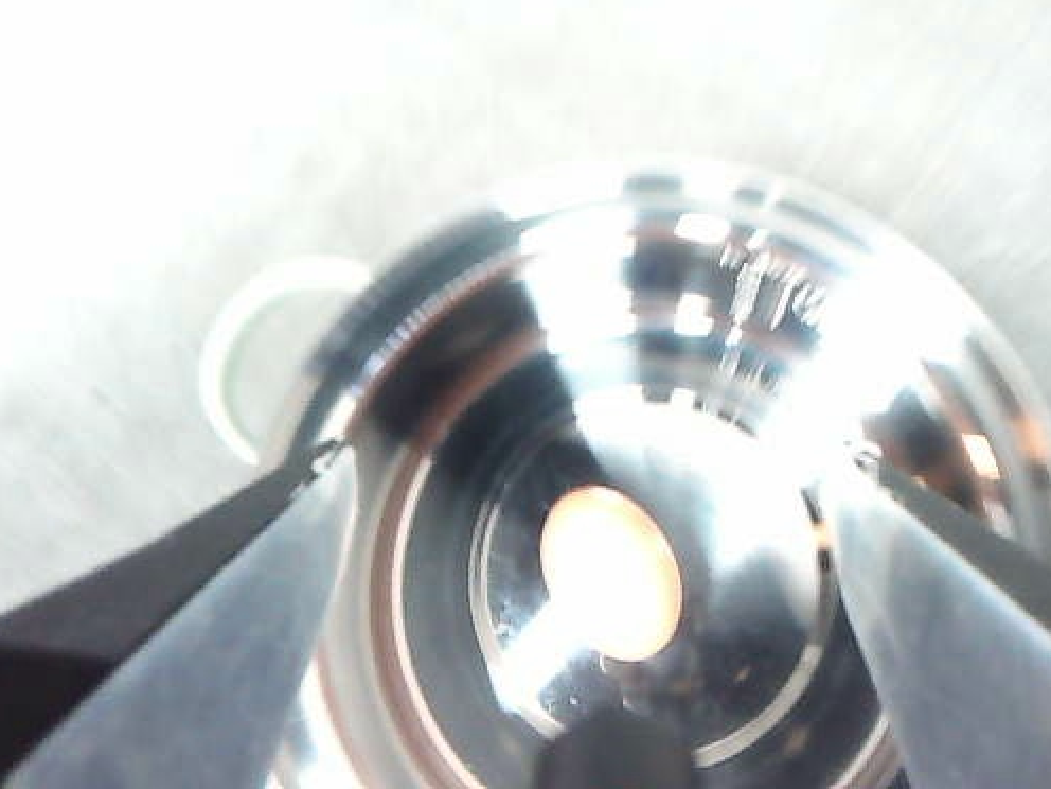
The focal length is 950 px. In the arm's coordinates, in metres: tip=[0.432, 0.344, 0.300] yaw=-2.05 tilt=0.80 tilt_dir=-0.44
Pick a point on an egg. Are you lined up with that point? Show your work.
Egg: pixel (611, 569)
Where the gripper would land if lowered vertically: (622, 617)
Offset right in the image ≈ -0.004 m
Offset up in the image ≈ 0.017 m
Image right, in the arm's axes = (cos(yaw), sin(yaw)) = (cos(-2.05), sin(-2.05)) = (-0.461, -0.887)
Image up, in the arm's axes = (-sin(yaw), cos(yaw)) = (0.887, -0.461)
Move = offset right * image right + offset up * image up = -0.004 * (-0.461, -0.887) + 0.017 * (0.887, -0.461) = (0.017, -0.004) m
Goal = tip + move = (0.432, 0.344) + (0.017, -0.004) = (0.449, 0.340) m
Length of the move = sqrt(0.017^2 + (-0.004)^2) = 0.017 m
Lined up (within 0.02 m)? 0.017 < 0.02, so yes
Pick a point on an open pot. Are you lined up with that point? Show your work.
Open pot: pixel (696, 474)
Where the gripper would land if lowered vertically: (622, 617)
Offset right in the image ≈ 0.028 m
Offset up in the image ≈ 0.052 m
Image right, in the arm's axes = (cos(yaw), sin(yaw)) = (cos(-2.05), sin(-2.05)) = (-0.461, -0.887)
Image up, in the arm's axes = (-sin(yaw), cos(yaw)) = (0.887, -0.461)
Move = offset right * image right + offset up * image up = 0.028 * (-0.461, -0.887) + 0.052 * (0.887, -0.461) = (0.033, -0.049) m
Goal = tip + move = (0.432, 0.344) + (0.033, -0.049) = (0.465, 0.295) m
Length of the move = sqrt(0.033^2 + (-0.049)^2) = 0.059 m
Lined up (within 0.02 m)? 0.059 >= 0.02, so no
